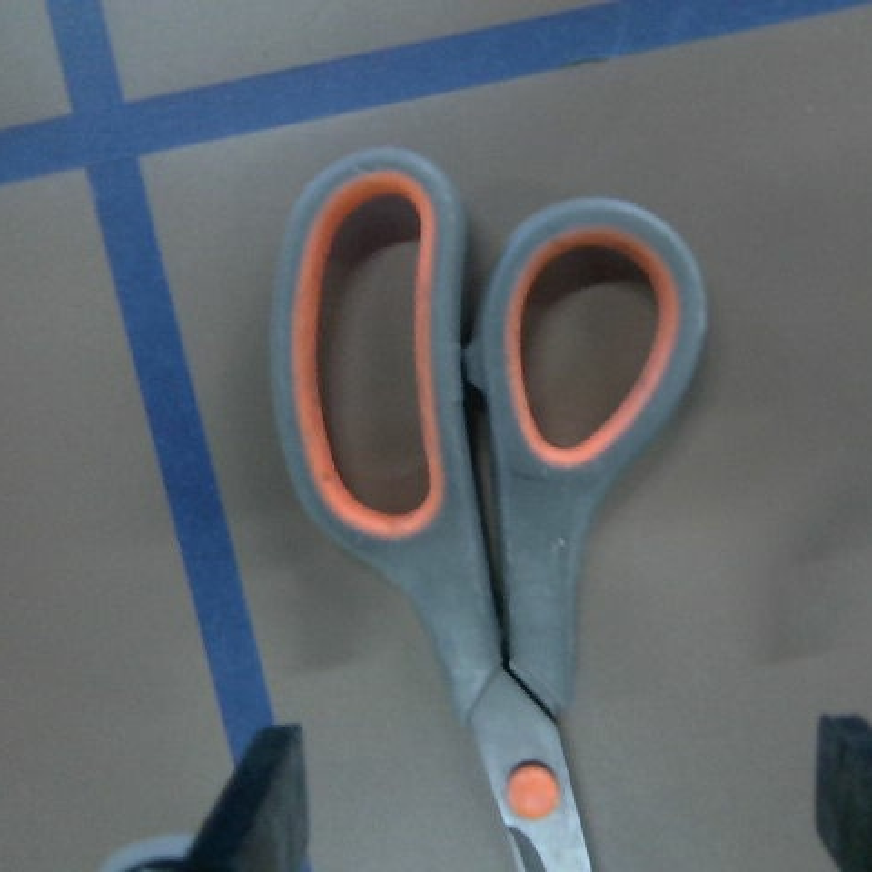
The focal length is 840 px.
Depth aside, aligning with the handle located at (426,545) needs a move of 2.4 centimeters to the left and 3.9 centimeters up.
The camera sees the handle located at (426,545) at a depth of 15.3 centimeters.
